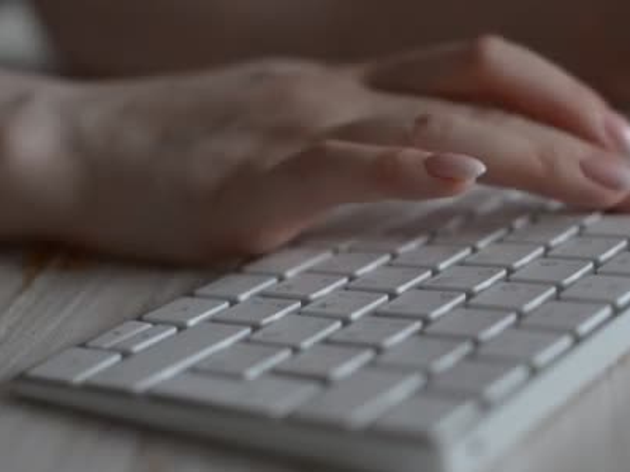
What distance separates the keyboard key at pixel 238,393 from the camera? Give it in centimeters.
approx. 31.5 centimeters
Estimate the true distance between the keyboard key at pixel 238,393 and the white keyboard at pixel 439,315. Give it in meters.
approx. 0.056 meters
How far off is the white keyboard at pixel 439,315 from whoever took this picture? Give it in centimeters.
approx. 34.4 centimeters
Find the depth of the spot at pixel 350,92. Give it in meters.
approx. 0.458 meters
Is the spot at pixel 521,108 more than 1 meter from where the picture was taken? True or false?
false
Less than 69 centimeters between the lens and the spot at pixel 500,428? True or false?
true
